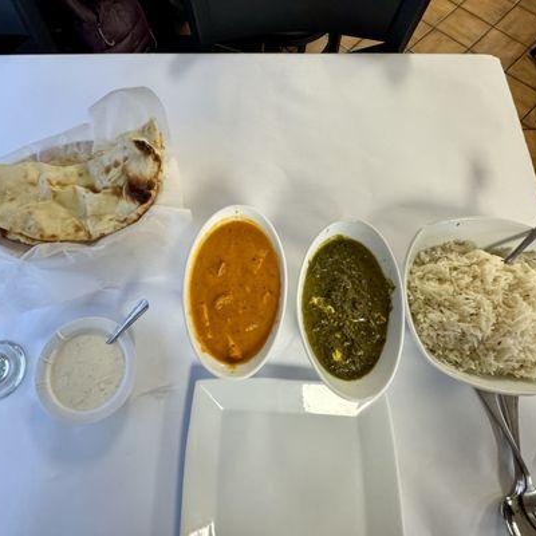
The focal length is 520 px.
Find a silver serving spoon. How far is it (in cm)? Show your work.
Pixel: (129, 320)
Opposite edges: (107, 343), (148, 302)
Size in pixels = sqrt((148 - 107)^2 + (343 - 302)^2) = 58 px
Real size: about 6.3 cm
Distance from the camera = focal length * real size / size in pixels = 520 * 6.3 / 58 = 56.5 cm
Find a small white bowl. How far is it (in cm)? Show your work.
Pixel: (394, 320)
Opposite edges: (354, 220), (367, 402)
Size in pixels = sqrt((367 - 354)^2 + (402 - 220)^2) = 182 px
Real size: about 18.3 cm
Distance from the camera = focal length * real size / size in pixels = 520 * 18.3 / 182 = 52.3 cm
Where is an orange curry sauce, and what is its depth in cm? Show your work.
Pixel: (235, 291)
Opposite edges: (229, 363), (239, 219)
Size in pixels = sqrt((239 - 229)^2 + (363 - 219)^2) = 144 px
Real size: about 15.7 cm
Distance from the camera = focal length * real size / size in pixels = 520 * 15.7 / 144 = 56.7 cm
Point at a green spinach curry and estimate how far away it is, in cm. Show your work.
Pixel: (346, 307)
Opposite edges: (342, 236), (350, 378)
Size in pixels = sqrt((350 - 342)^2 + (378 - 236)^2) = 142 px
Real size: about 15.1 cm
Distance from the camera = focal length * real size / size in pixels = 520 * 15.1 / 142 = 55.3 cm
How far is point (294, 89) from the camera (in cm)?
72.3
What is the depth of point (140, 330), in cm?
59.3
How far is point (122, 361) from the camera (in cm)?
55.7
